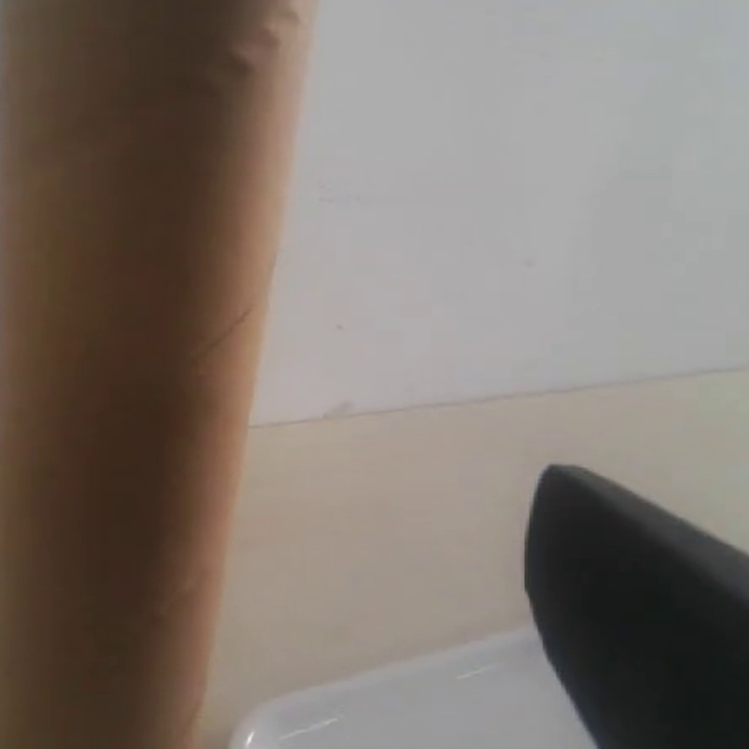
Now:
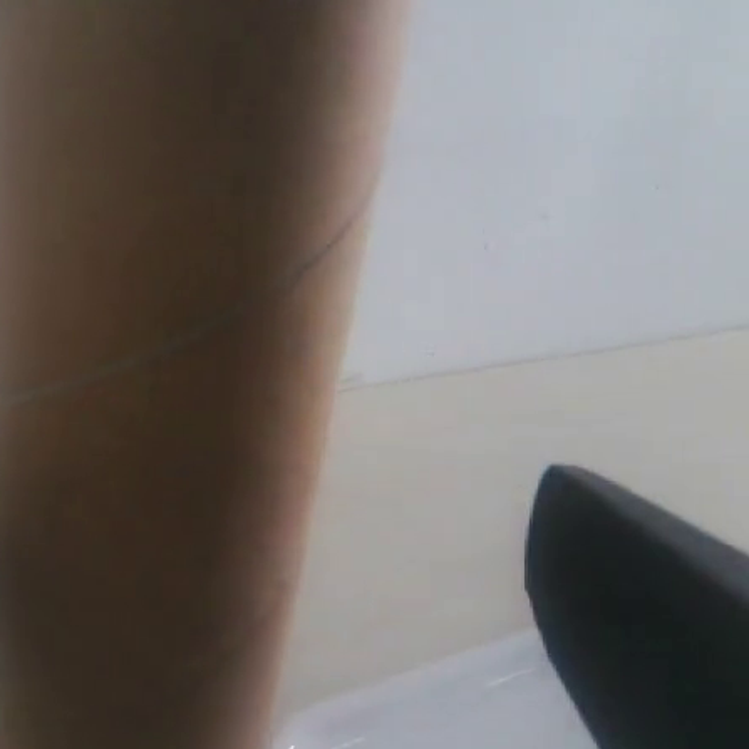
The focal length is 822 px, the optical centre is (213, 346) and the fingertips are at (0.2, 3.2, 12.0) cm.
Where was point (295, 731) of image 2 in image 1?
[259, 718]
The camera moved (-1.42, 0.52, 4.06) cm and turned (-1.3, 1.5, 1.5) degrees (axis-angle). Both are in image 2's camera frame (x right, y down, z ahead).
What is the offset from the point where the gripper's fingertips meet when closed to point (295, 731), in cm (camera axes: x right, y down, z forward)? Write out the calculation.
In image 1: (259, 718)
Lens distortion: small
Without the rotation = (259, 718) rotated by (1.3, -1.5, -1.5) degrees = (246, 694)
Parallax in x = 246 − 295 = -49 px
Pixels from centre = 246 − 213 = 33 px
Depth = (focal length × move right − pixels from centre × move ahead) ÷ parallax = (822 × (-1.42) − 33 × 4.06) ÷ (-49) = (-1167.24 − 133.98) ÷ (-49) = -1301.22 ÷ (-49) = 26.6 cm
Right of the camera = (x − centre x) × depth ÷ focal length = (295 − 213) × 26.6 ÷ 822 = 2.7 cm
Down from the camera = (y − centre y) × depth ÷ focal length = (731 − 346) × 26.6 ÷ 822 = 12.5 cm
Offset = (right, down, depth) − fingertips = (2.7, 12.5, 26.6) − (0.2, 3.2, 12.0) = (2.5, 9.3, 14.6) cm
Between the fingers? no
